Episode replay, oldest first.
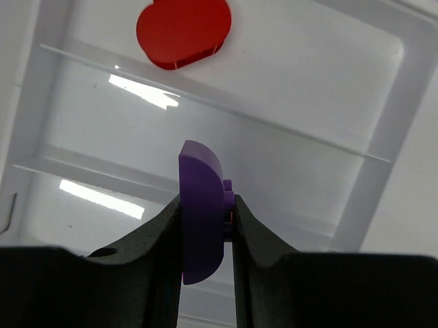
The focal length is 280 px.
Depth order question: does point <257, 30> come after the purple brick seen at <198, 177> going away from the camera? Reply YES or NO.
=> YES.
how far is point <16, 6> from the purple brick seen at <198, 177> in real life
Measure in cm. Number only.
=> 19.3
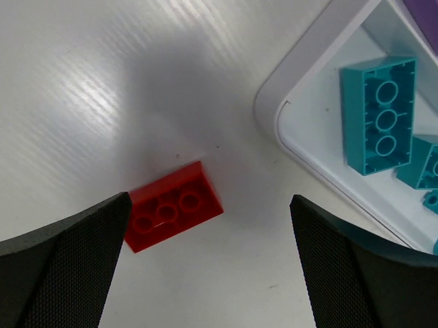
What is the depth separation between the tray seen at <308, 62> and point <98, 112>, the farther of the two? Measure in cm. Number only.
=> 3.0
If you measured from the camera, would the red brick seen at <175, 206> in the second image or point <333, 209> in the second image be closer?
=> red brick seen at <175, 206> in the second image
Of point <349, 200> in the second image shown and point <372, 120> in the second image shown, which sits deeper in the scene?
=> point <349, 200> in the second image shown
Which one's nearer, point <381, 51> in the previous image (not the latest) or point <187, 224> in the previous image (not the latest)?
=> point <187, 224> in the previous image (not the latest)
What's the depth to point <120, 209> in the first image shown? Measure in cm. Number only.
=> 23.0
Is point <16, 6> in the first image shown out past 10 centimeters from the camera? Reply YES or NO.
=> YES.
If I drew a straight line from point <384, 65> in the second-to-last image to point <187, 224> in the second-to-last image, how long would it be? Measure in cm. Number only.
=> 21.5
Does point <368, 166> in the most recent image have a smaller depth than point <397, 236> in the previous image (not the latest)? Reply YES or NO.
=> YES.
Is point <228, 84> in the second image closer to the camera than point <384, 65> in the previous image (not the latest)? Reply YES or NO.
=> YES.
